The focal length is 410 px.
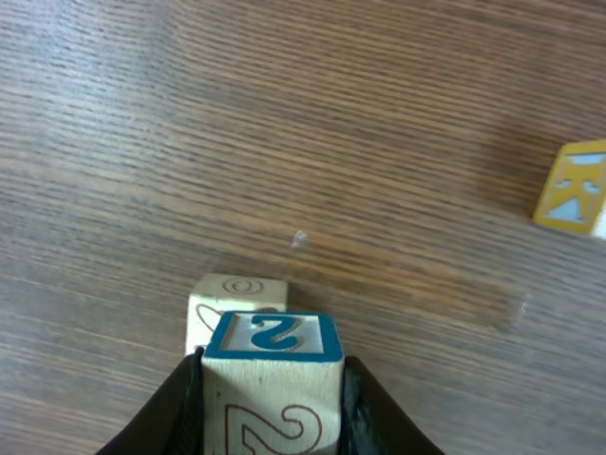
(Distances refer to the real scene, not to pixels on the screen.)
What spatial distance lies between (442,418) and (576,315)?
64 mm

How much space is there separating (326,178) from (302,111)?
1.01 inches

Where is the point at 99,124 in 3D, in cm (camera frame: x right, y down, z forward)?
(-7.6, -3.8, 14.7)

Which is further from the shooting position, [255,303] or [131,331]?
[131,331]

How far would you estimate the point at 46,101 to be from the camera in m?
0.145

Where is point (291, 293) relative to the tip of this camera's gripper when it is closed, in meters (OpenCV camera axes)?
(0.002, -0.009, 0.062)

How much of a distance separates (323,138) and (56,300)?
0.121 m

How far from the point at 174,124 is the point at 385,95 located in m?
0.077

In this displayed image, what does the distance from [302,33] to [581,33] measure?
98 mm

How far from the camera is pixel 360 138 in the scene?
15.0cm

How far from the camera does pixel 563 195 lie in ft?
0.468

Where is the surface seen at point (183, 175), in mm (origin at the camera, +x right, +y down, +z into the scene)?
(-45, -20, 150)

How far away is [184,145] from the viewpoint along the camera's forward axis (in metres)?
0.149

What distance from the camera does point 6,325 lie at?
156mm

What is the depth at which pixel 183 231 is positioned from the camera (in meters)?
0.153

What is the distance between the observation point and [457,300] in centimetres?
15.8

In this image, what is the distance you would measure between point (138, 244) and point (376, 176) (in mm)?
93

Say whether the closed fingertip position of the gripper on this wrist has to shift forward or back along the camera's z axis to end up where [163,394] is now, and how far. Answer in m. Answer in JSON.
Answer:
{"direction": "back", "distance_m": 0.024}

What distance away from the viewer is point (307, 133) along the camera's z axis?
14.9 cm

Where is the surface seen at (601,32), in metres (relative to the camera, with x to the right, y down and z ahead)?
(0.104, -0.068, 0.149)

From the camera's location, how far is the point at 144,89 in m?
0.146

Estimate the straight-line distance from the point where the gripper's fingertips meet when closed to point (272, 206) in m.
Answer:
0.072

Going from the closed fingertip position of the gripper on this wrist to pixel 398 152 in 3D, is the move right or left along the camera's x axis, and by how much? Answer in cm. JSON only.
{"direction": "right", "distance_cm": 4.1}

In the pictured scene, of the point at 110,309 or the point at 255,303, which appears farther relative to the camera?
the point at 110,309
